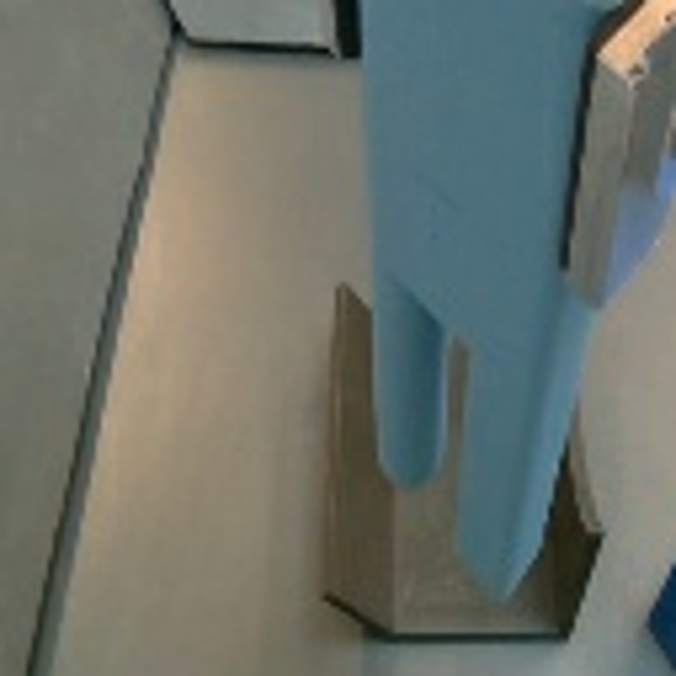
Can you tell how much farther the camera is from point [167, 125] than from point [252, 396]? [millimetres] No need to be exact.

92

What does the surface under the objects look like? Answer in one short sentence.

It is a smooth, plain, pale grey-beige surface.

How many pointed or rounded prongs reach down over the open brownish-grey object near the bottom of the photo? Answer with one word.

Two

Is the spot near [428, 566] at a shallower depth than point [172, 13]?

Yes.

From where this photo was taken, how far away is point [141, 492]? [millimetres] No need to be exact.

400

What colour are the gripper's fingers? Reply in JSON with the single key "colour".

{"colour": "blue"}

